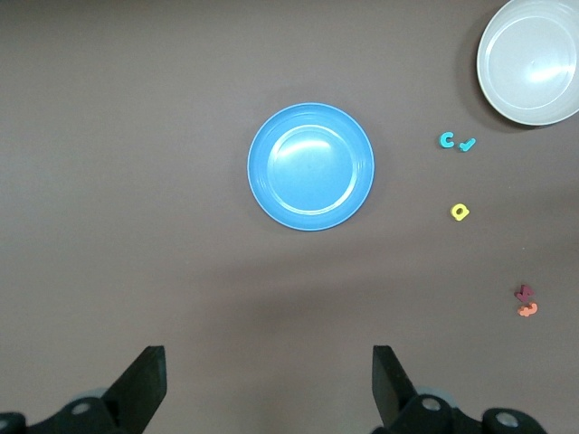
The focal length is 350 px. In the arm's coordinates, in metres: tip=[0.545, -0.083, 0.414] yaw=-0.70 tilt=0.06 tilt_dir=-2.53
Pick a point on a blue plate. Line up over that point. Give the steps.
Blue plate: at (310, 160)
Going straight down, the gripper lands at: (290, 221)
Error right in the image ≈ 0.035 m
Error up in the image ≈ 0.098 m
Image right, in the arm's axes = (cos(yaw), sin(yaw)) = (cos(-0.70), sin(-0.70)) = (0.765, -0.644)
Image up, in the arm's axes = (-sin(yaw), cos(yaw)) = (0.644, 0.765)
Move = error right · image right + error up · image up = 0.035 · (0.765, -0.644) + 0.098 · (0.644, 0.765) = (0.090, 0.052) m
Goal = tip + move = (0.545, -0.083) + (0.090, 0.052) = (0.635, -0.031) m
Length of the move = √(0.090² + 0.052²) = 0.104 m
Lined up to begin with (within 0.02 m)? 0.104 ≥ 0.02, so no
